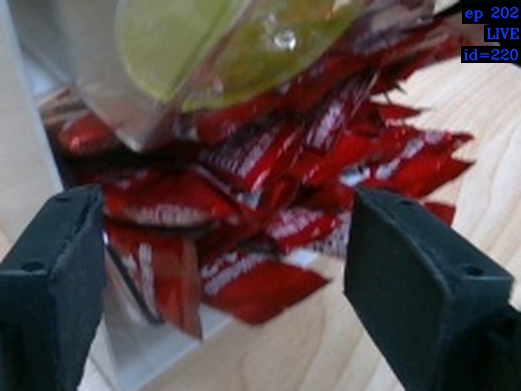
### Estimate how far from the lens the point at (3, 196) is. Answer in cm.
Around 19.2 cm.

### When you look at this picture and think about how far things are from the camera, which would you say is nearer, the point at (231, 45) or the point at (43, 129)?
The point at (231, 45), by the look of it.

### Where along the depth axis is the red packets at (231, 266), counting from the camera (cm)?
Approximately 13.4 cm.

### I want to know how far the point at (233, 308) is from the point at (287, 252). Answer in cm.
That's roughly 2.3 cm.

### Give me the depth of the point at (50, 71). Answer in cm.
The depth is 11.2 cm.

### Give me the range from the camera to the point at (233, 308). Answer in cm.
Around 12.3 cm.

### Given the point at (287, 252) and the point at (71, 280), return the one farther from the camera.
The point at (287, 252) is farther.

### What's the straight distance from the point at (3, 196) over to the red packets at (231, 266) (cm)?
Looks like 11.4 cm.

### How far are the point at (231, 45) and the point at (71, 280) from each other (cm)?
About 4.7 cm, straight-line.

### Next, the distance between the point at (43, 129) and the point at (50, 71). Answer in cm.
It comes to 1.5 cm.

